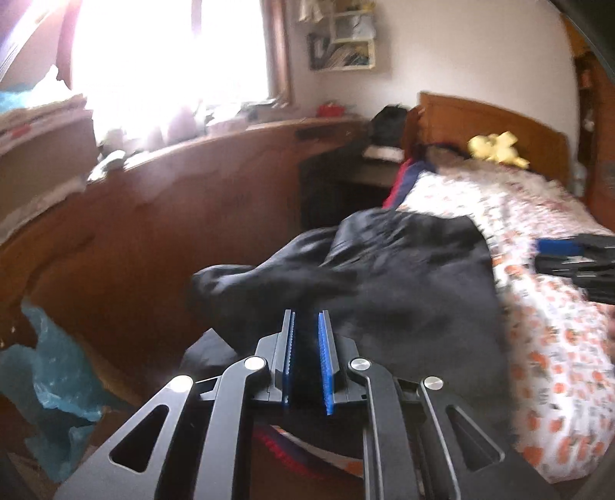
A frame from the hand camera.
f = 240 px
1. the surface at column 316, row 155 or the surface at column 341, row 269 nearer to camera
The surface at column 341, row 269.
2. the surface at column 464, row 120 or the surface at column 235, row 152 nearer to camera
The surface at column 235, row 152.
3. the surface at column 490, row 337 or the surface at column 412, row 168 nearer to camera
The surface at column 490, row 337.
